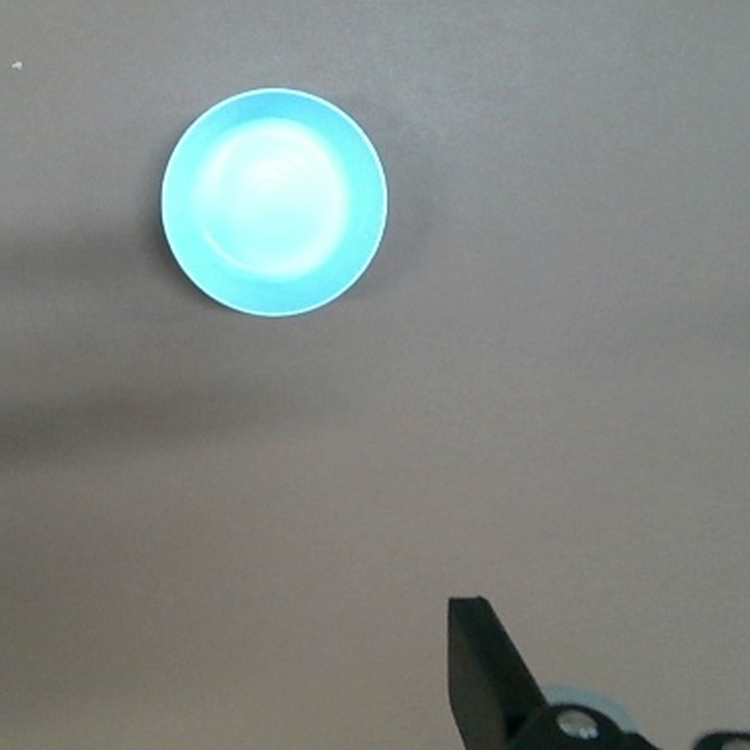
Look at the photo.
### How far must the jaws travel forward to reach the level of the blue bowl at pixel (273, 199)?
roughly 301 mm

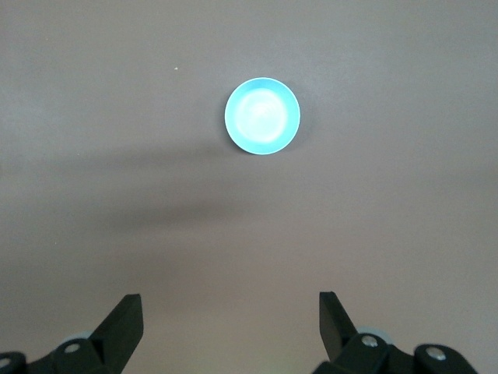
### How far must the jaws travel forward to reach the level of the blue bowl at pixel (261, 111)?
roughly 370 mm

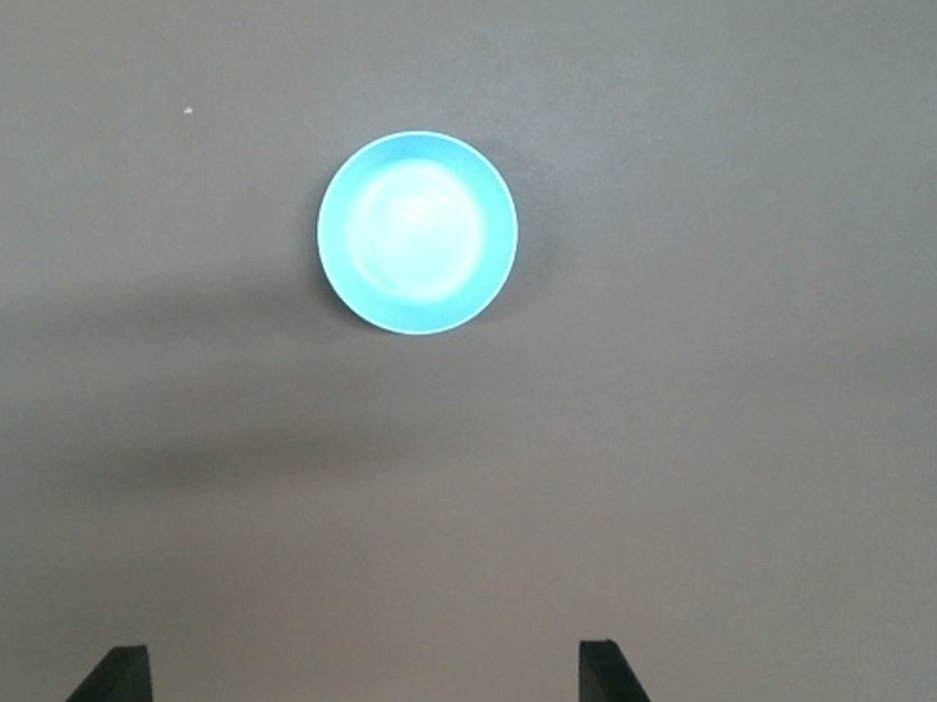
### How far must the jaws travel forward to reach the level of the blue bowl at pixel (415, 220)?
roughly 326 mm

